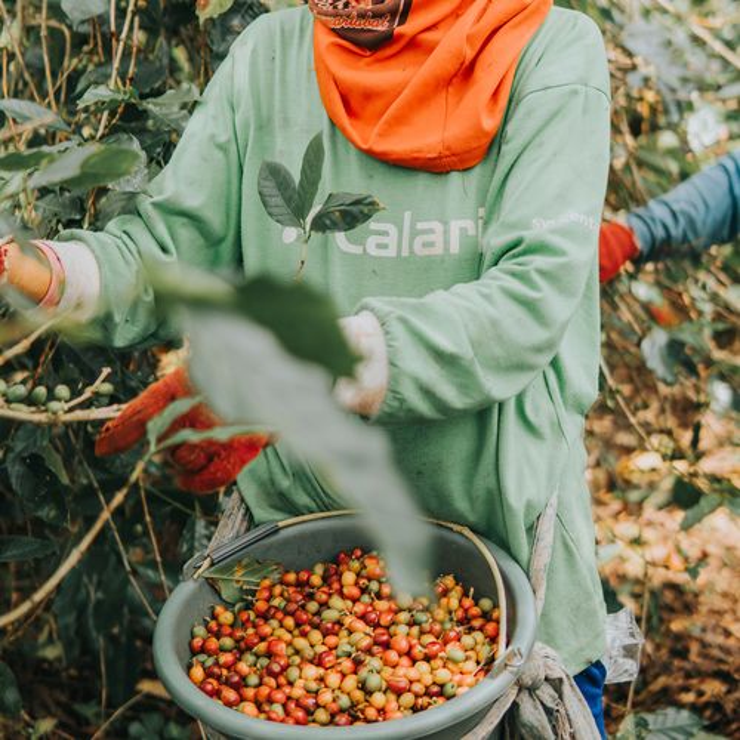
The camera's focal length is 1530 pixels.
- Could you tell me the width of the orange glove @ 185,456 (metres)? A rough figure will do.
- 0.11 m
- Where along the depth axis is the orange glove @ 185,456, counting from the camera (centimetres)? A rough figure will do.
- 122 cm
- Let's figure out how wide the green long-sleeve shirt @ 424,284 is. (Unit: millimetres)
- 474 mm
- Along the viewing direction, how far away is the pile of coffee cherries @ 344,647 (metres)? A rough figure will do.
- 1.40 m
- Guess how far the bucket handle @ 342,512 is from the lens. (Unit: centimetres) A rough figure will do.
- 149 cm
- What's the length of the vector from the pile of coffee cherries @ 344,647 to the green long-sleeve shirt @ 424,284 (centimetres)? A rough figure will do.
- 35 cm
